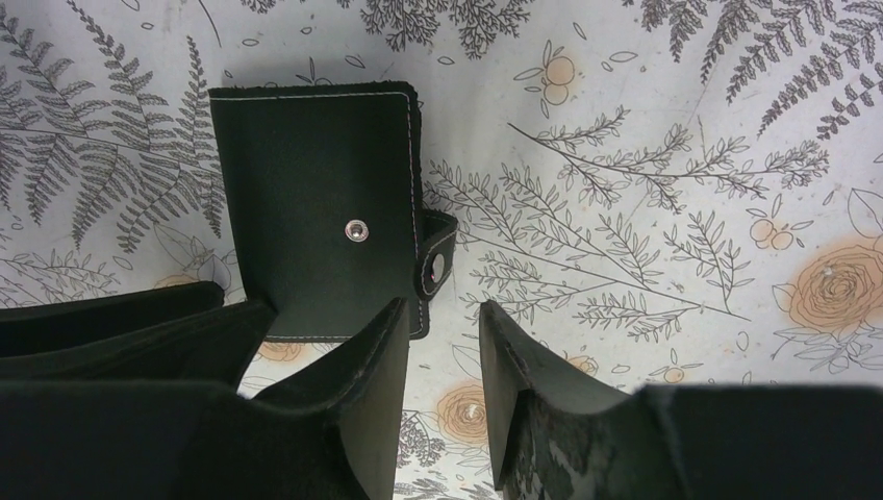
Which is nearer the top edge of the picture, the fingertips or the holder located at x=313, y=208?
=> the holder located at x=313, y=208
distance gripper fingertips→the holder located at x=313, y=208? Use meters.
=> 0.063 m
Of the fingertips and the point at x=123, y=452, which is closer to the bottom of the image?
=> the point at x=123, y=452
